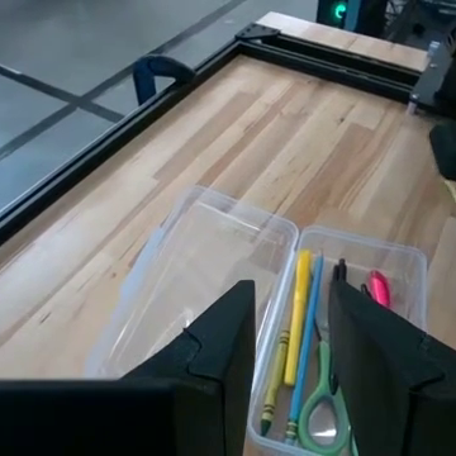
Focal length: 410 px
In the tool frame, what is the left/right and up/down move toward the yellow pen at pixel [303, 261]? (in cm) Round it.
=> Right 3 cm / down 12 cm
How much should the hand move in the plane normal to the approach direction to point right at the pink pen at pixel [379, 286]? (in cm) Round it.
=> Right 11 cm / down 14 cm
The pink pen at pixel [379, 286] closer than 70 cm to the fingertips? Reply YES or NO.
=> YES
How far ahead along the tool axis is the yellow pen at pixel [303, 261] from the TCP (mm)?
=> ~296 mm
